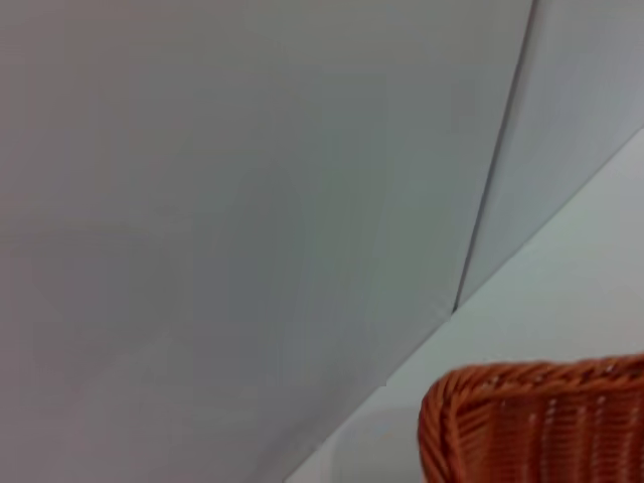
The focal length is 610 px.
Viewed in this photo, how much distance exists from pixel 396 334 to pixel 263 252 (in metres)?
0.158

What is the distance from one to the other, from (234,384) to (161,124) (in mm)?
120

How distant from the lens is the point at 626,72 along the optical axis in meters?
0.402

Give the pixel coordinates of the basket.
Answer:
(534, 422)

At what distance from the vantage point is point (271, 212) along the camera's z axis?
19.5 cm

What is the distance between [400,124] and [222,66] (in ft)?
0.299

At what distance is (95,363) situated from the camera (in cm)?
17.3

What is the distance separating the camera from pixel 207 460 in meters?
0.252

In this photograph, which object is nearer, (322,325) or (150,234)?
(150,234)

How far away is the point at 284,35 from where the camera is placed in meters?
0.162

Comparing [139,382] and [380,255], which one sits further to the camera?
[380,255]

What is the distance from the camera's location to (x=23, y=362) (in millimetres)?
155

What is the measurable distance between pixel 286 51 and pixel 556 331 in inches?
12.27

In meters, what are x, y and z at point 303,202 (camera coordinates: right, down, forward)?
(-0.004, -0.014, 0.205)

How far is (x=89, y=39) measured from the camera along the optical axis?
4.90 inches

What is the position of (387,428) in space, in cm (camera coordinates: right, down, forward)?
(4.2, 10.6, 35.4)

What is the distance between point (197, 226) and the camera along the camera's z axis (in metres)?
0.174

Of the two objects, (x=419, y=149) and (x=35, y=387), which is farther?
(x=419, y=149)
